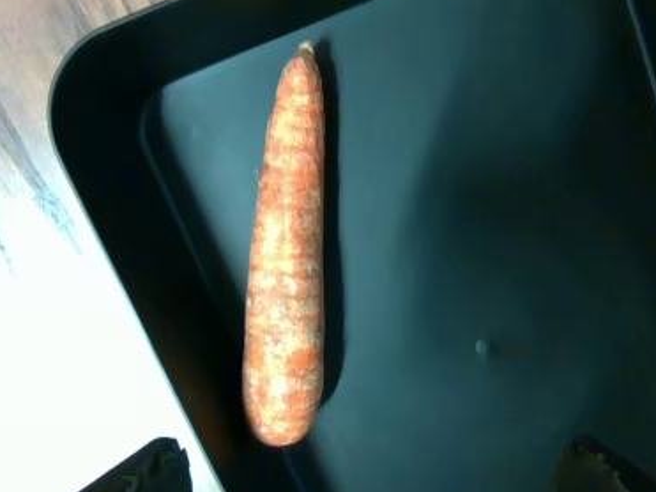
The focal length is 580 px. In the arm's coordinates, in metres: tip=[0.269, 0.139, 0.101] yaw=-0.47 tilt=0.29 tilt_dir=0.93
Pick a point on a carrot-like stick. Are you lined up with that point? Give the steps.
Carrot-like stick: at (285, 255)
Going straight down, the gripper lands at: (347, 305)
Offset right in the picture ≈ -0.020 m
Offset up in the picture ≈ 0.021 m
Picture right, in the arm's axes = (cos(yaw), sin(yaw)) = (cos(-0.47), sin(-0.47)) = (0.892, -0.453)
Picture up, in the arm's axes = (-sin(yaw), cos(yaw)) = (0.453, 0.892)
Move = offset right × picture right + offset up × picture up = -0.020 × (0.892, -0.453) + 0.021 × (0.453, 0.892) = (-0.008, 0.028) m
New position = tip + move = (0.269, 0.139) + (-0.008, 0.028) = (0.261, 0.167) m
Distance to move = √((-0.008)² + 0.028²) = 0.029 m
Lined up (within 0.02 m)? 0.029 ≥ 0.02, so no
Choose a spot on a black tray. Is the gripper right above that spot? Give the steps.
Black tray: at (526, 308)
Going straight down, the gripper lands at: (347, 305)
Offset right in the picture ≈ 0.064 m
Offset up in the picture ≈ -0.001 m
Picture right, in the arm's axes = (cos(yaw), sin(yaw)) = (cos(-0.47), sin(-0.47)) = (0.892, -0.453)
Picture up, in the arm's axes = (-sin(yaw), cos(yaw)) = (0.453, 0.892)
Move = offset right × picture right + offset up × picture up = 0.064 × (0.892, -0.453) + (-0.001) × (0.453, 0.892) = (0.057, -0.030) m
New position = tip + move = (0.269, 0.139) + (0.057, -0.030) = (0.326, 0.109) m
Distance to move = √(0.057² + (-0.030)²) = 0.064 m
Lined up (within 0.02 m)? 0.064 ≥ 0.02, so no
